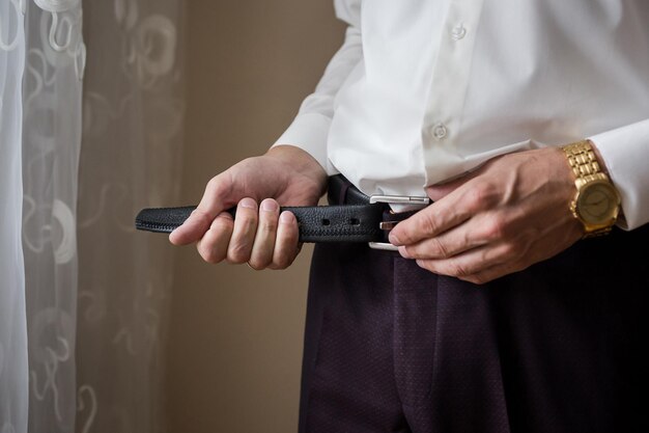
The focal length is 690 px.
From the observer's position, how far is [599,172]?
0.57 metres

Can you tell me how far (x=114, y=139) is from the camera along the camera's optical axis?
101cm

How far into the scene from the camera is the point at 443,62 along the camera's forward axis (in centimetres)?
61

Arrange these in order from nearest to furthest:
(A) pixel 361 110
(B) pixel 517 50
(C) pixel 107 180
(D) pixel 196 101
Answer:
(B) pixel 517 50 → (A) pixel 361 110 → (C) pixel 107 180 → (D) pixel 196 101

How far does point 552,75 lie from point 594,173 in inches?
4.0

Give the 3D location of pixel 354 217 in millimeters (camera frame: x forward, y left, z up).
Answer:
(638, -27, -1)

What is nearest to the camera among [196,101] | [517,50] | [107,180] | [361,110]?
[517,50]

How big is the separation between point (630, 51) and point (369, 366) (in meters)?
0.39

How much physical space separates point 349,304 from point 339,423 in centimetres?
13

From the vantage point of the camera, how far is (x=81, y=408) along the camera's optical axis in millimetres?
979

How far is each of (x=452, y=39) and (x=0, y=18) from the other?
0.48 m

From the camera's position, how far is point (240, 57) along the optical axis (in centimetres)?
124

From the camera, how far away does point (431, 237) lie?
60 centimetres

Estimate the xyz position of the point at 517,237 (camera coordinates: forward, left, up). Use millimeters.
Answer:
(573, -161, -17)

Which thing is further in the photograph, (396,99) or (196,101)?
(196,101)

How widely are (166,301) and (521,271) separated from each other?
67 centimetres

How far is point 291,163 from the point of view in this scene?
796 mm

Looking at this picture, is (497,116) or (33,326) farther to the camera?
(33,326)

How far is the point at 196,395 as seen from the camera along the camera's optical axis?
4.21ft

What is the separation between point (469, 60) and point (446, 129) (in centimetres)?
6

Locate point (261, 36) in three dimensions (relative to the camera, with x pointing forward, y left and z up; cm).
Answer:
(125, 11, 33)

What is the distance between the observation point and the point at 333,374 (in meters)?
0.76

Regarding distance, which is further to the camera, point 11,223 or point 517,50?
point 11,223
